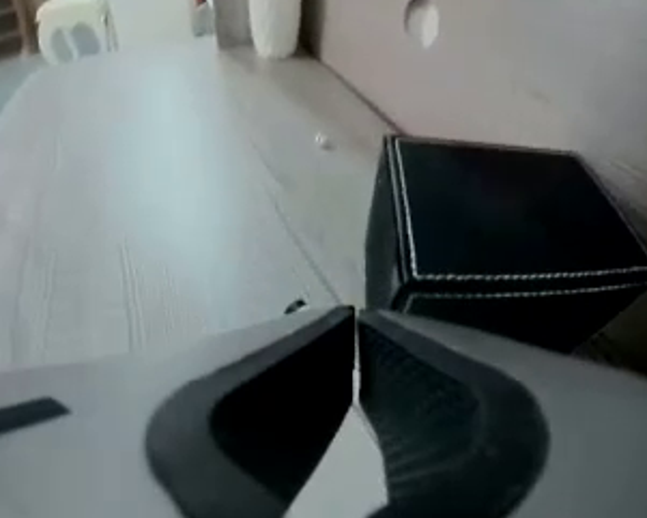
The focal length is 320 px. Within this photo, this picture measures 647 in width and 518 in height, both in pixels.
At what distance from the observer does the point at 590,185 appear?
132 mm

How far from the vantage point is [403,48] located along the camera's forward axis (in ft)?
0.819

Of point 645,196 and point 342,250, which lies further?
point 342,250

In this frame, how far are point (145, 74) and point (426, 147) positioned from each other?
0.420m

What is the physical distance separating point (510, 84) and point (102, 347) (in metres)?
0.293

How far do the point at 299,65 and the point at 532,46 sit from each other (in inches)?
13.25

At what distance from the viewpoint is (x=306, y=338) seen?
0.098 meters

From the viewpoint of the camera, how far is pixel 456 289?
105 mm

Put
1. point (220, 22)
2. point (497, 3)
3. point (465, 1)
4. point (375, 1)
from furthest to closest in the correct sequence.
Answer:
1. point (220, 22)
2. point (375, 1)
3. point (465, 1)
4. point (497, 3)

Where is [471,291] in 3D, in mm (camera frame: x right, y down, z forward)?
(49, 13, 105)

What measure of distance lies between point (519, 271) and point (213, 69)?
1.434 ft

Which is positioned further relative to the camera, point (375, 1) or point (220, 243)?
point (375, 1)

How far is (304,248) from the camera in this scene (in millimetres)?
216

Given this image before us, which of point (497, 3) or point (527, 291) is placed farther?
point (497, 3)

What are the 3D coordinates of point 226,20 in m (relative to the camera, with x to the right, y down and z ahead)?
(-0.159, -0.348, 0.397)

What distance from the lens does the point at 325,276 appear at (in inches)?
8.07

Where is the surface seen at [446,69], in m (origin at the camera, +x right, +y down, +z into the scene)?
(0.098, -0.147, 0.215)

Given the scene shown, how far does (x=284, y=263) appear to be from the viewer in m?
0.209

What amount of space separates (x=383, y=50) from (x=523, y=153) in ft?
0.691

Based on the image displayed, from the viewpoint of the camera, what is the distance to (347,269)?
208mm

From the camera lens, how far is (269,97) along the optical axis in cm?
33.5

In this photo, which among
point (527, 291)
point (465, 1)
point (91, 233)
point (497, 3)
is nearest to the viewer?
point (527, 291)

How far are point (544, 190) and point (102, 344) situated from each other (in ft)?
0.793
